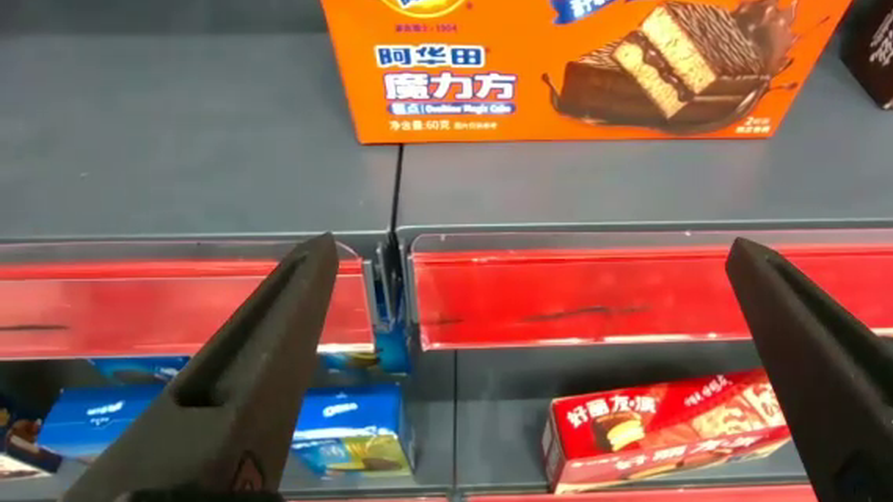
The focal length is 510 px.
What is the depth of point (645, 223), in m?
0.192
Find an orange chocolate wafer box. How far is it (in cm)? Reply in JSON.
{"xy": [581, 57], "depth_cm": 18.7}
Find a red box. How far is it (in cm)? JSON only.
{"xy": [675, 425], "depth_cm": 45.2}
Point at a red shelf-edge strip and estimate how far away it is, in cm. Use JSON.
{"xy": [628, 292], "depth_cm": 19.6}
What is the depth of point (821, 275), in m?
0.197
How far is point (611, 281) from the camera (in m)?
0.192
